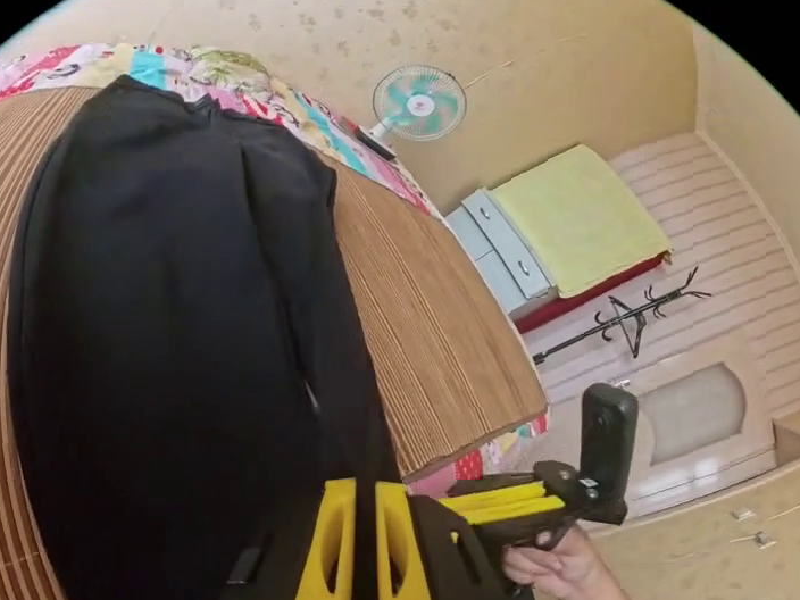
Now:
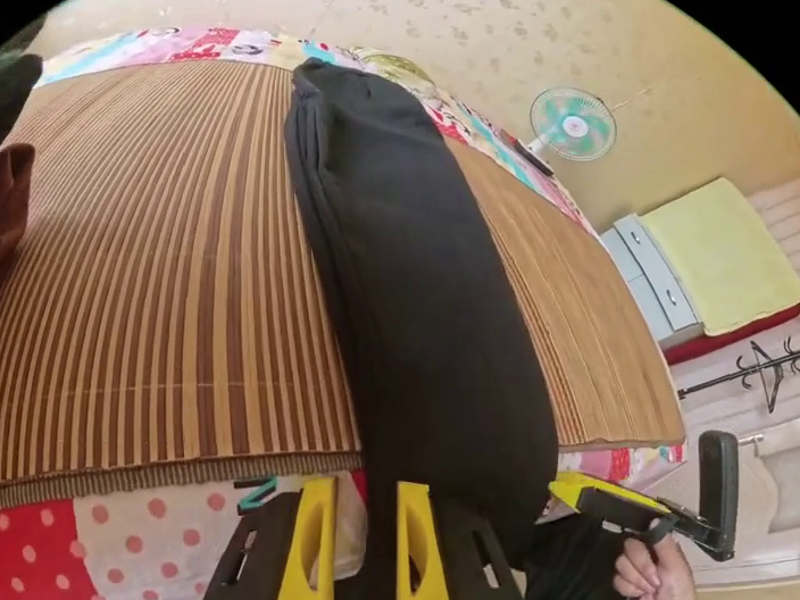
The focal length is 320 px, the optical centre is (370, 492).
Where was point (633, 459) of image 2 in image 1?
[487, 456]
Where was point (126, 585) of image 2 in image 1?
moved
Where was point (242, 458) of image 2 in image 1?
out of view
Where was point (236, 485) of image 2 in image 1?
out of view
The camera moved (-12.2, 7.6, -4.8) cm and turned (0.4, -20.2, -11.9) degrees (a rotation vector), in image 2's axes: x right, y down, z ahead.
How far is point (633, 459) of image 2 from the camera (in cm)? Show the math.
Match in image 1: (487, 456)
Lens distortion: too large to triangulate
Depth ≈ 60.0 cm
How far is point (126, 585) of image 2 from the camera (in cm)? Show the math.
Match in image 1: it moved, so can't triangulate
Depth ≈ 16.7 cm
